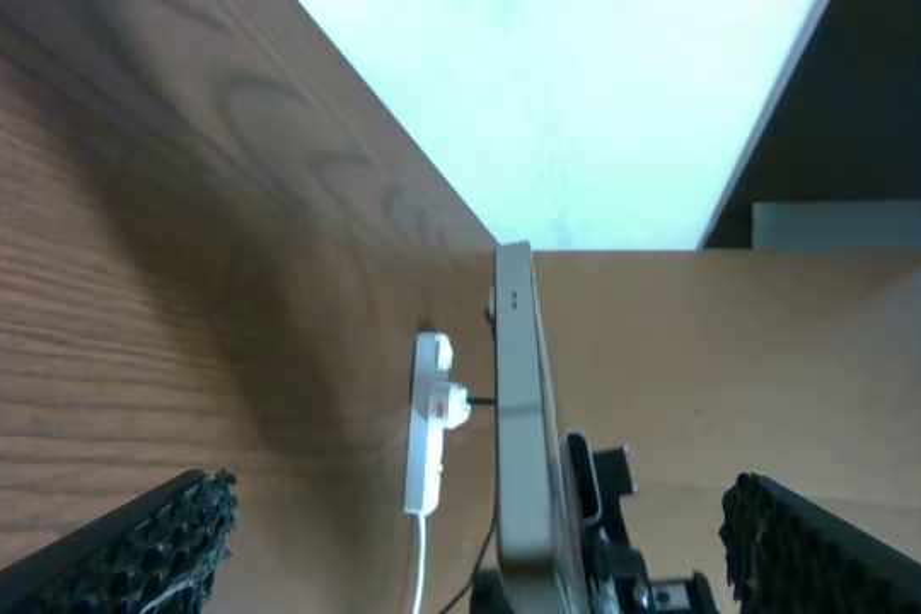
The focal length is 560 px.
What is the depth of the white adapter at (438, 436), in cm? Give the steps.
Physical size ≈ 20.5 cm
Edge pixels: (434, 509), (444, 334)
Apparent size = √((444 - 434)² + (509 - 334)²) = 175 px
Distance from the camera = focal length × physical size / apparent size = 560 × 20.5 / 175 = 65.6 cm
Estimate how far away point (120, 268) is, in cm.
26.5
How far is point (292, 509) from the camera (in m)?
0.41
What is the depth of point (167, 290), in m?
0.29
